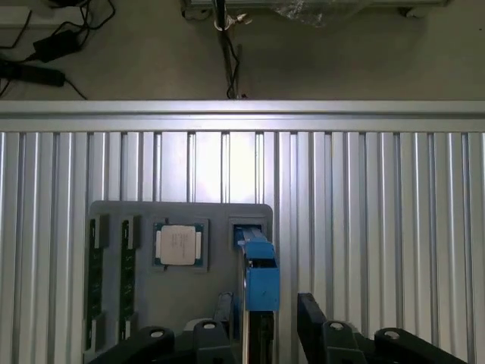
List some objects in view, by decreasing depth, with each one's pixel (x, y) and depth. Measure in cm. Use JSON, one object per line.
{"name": "black power adapter", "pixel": [49, 48], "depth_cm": 119.7}
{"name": "green RAM module", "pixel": [95, 252], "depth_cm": 31.4}
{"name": "gray plastic board", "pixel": [126, 289], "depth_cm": 31.1}
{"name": "green RAM module", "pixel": [128, 247], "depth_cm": 30.6}
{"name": "blue plastic connector", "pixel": [262, 271], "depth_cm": 17.9}

